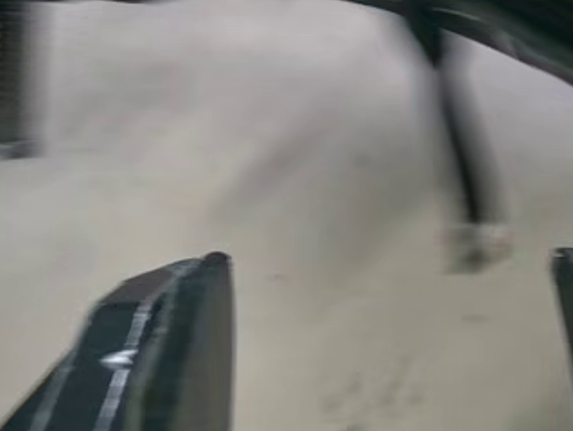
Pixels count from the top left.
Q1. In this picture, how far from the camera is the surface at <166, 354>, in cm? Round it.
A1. 7 cm

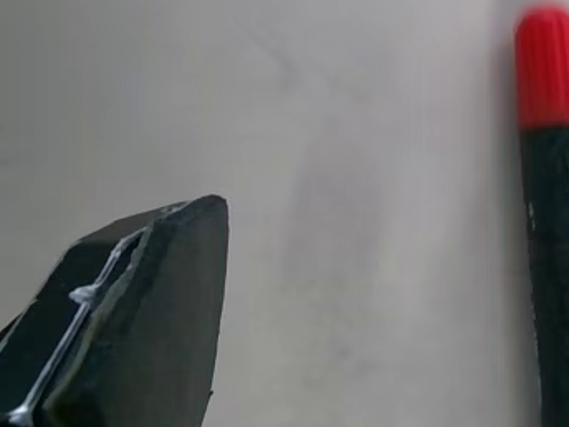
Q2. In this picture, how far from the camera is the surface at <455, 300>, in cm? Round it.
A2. 15 cm

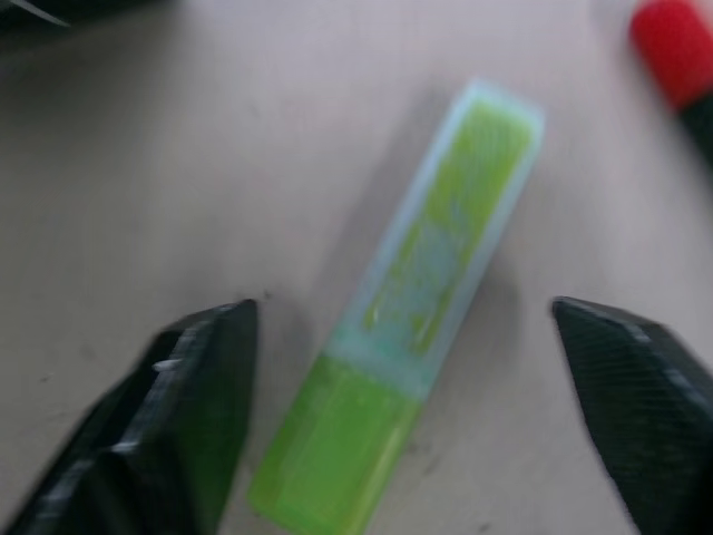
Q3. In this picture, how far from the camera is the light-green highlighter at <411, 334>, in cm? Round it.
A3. 9 cm

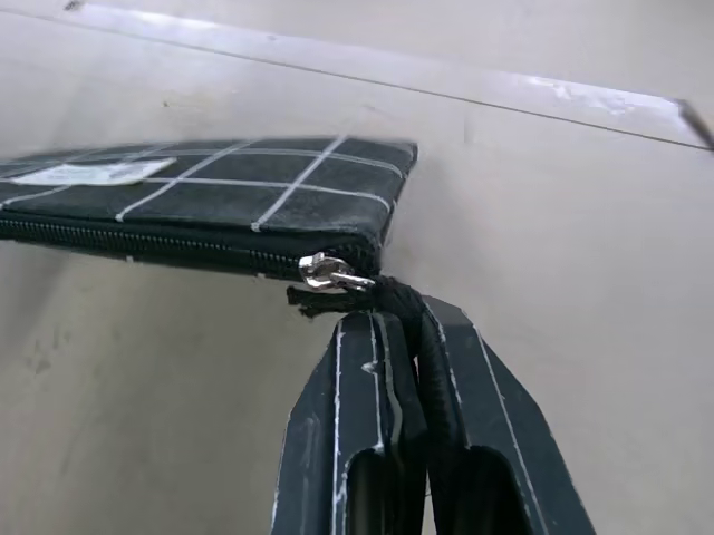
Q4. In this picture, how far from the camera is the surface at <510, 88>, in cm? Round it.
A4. 21 cm

